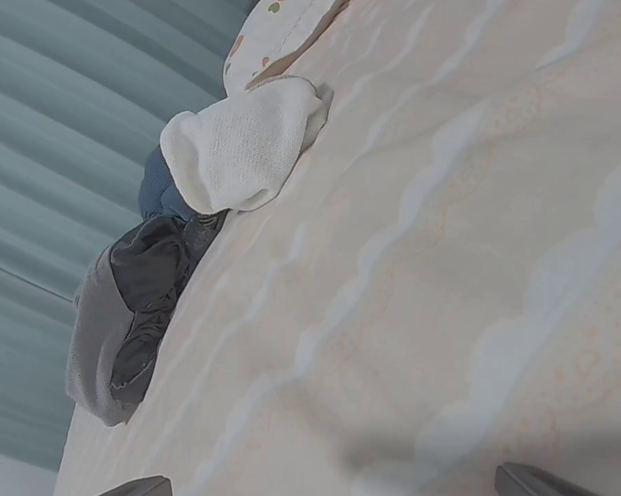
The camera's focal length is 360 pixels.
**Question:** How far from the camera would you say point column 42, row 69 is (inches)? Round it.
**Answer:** Point column 42, row 69 sits about 47in away.

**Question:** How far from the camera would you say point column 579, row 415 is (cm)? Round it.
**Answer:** It's 6cm away.

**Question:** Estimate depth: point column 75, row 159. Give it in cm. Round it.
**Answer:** Depth: 139cm.

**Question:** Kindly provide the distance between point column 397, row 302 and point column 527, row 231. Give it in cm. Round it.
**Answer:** About 5cm apart.

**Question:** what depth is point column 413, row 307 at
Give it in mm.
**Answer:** Estimated at 121mm.

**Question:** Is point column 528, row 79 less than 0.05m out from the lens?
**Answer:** no

